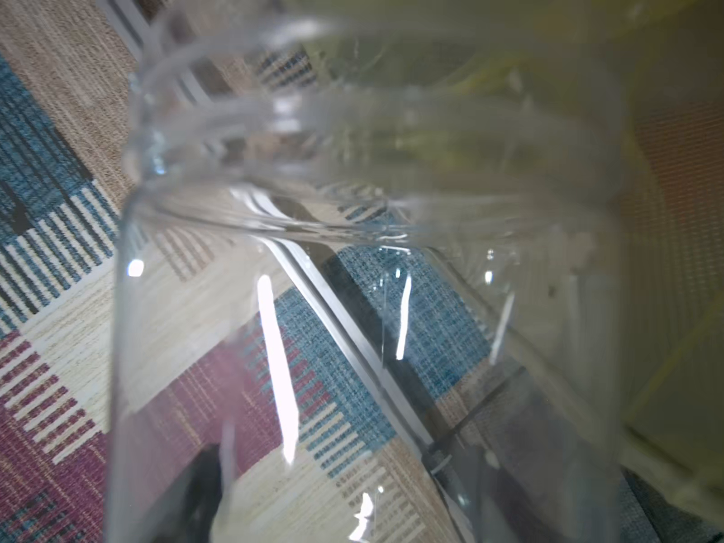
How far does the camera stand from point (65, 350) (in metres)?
0.355

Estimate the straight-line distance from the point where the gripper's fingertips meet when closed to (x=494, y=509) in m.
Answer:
0.042

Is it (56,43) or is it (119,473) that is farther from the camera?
(119,473)

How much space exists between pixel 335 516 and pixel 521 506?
401mm

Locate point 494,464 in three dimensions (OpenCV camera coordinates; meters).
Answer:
(0.135, 0.185, 0.326)

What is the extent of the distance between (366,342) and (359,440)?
4.65 inches

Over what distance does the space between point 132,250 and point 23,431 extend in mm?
262

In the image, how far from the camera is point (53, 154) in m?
0.330

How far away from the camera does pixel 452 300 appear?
14.26 inches

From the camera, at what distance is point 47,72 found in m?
0.317

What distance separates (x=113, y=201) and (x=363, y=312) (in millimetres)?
321

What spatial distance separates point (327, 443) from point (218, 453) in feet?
0.428

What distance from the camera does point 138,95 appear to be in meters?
0.322

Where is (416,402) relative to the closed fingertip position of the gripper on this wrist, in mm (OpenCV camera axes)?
(71, 103, 287)

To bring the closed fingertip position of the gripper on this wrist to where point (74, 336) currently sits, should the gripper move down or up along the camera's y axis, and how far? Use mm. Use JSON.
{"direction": "down", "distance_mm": 27}

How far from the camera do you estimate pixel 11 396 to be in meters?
0.351

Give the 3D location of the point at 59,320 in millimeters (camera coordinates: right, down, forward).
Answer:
(-368, 55, 351)

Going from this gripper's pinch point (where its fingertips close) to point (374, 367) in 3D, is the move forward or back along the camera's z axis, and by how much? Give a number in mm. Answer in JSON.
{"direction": "forward", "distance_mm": 279}

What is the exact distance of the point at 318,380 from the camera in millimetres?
374

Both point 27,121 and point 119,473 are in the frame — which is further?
point 119,473

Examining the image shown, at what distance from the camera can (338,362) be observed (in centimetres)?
37.4

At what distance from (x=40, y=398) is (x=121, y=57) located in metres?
0.397

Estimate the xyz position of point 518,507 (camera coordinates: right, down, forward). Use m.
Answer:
(0.034, 0.048, 0.069)

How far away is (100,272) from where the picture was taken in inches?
13.85
